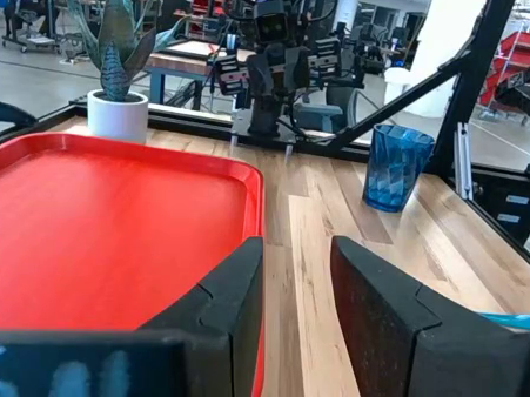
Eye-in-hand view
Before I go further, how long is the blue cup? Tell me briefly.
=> Roughly 0.126m at its longest.
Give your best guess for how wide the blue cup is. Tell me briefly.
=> Probably around 0.071m.
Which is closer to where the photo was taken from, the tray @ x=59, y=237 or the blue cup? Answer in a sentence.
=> The tray is closest.
